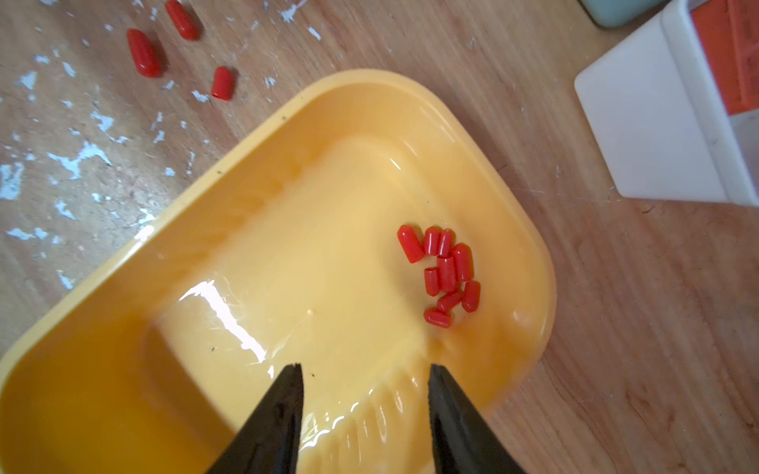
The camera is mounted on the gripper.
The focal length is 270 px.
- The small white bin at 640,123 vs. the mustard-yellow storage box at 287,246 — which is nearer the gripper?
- the mustard-yellow storage box
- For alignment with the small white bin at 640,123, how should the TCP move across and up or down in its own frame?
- right: 16.9 cm, then up: 7.0 cm
